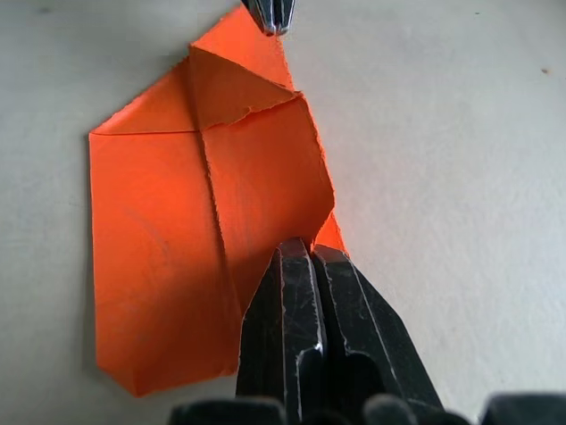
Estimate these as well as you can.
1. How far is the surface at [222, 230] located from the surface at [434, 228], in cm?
7.3
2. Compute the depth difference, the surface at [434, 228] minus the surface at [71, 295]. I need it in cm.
3.0
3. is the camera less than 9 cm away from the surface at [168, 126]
nope
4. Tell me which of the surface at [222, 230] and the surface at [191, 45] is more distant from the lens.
surface at [191, 45]
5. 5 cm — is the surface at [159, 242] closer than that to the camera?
nope
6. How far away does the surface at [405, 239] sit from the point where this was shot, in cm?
11.8
